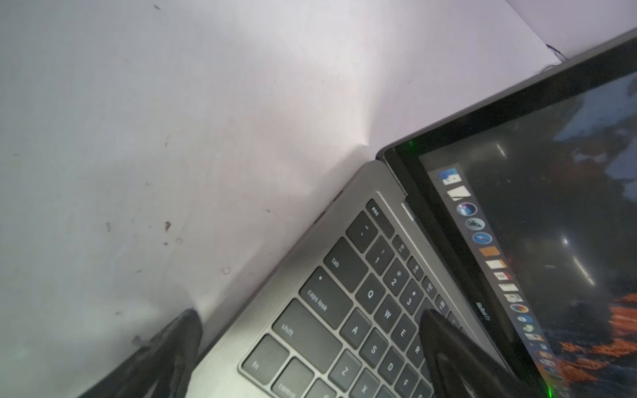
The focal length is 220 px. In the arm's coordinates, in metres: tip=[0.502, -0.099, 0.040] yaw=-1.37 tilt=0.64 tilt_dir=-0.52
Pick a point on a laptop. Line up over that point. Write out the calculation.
Laptop: pixel (483, 226)
Spot straight below the gripper: (300, 307)
Error right in the picture: about 0.099 m
Error up in the picture: about 0.034 m
Picture right, in the arm's axes = (cos(yaw), sin(yaw)) = (cos(-1.37), sin(-1.37)) = (0.199, -0.980)
Picture up, in the arm's axes = (-sin(yaw), cos(yaw)) = (0.980, 0.199)
Move = error right * picture right + error up * picture up = 0.099 * (0.199, -0.980) + 0.034 * (0.980, 0.199) = (0.053, -0.090) m
New position = tip + move = (0.502, -0.099) + (0.053, -0.090) = (0.555, -0.189) m
Length of the move = sqrt(0.053^2 + (-0.090)^2) = 0.104 m
Lined up already (within 0.02 m)? 0.104 >= 0.02, so no
